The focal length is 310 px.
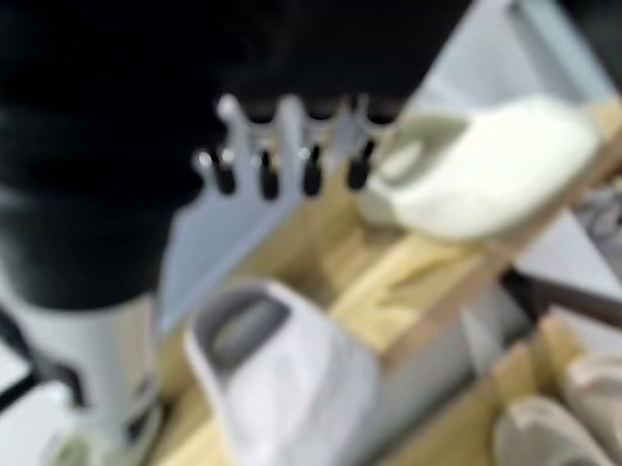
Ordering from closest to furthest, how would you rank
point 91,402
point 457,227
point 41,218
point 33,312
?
1. point 41,218
2. point 33,312
3. point 91,402
4. point 457,227

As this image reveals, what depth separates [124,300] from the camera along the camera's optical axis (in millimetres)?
98

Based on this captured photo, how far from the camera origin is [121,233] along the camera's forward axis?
6.8cm

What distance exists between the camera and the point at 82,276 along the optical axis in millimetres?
73

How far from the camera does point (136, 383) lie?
0.435 ft

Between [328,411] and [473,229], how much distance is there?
13.3cm

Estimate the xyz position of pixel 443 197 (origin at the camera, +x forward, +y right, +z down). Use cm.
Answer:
(19.7, 9.4, -3.2)

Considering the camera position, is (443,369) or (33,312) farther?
(443,369)

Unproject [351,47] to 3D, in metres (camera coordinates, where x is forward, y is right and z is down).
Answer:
(0.067, 0.012, -0.044)

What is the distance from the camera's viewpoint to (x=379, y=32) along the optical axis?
0.217 feet

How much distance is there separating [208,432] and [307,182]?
16.8 centimetres

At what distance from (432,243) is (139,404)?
195 millimetres

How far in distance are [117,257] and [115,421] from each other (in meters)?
0.111

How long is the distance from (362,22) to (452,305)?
156mm

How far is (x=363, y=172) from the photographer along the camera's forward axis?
140 millimetres

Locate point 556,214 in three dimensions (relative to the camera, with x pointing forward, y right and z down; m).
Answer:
(0.170, 0.144, -0.019)

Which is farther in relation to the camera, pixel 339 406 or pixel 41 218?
pixel 339 406

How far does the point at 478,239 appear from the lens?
0.605ft

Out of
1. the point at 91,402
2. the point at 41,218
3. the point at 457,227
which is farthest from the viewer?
the point at 457,227

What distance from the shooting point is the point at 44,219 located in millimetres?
60

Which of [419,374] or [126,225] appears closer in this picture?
[126,225]

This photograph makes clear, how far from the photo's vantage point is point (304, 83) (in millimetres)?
72

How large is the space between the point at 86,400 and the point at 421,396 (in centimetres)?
20.4
